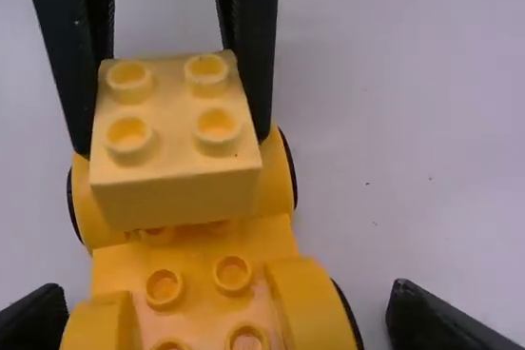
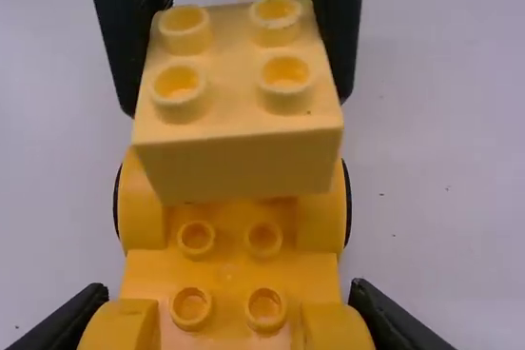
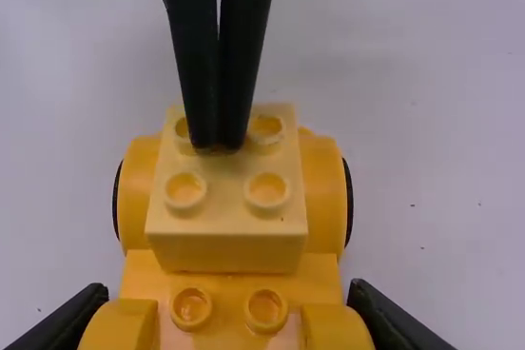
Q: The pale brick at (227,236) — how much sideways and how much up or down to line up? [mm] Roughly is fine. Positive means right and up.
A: 0, 30
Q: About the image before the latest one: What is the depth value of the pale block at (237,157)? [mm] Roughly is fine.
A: 60
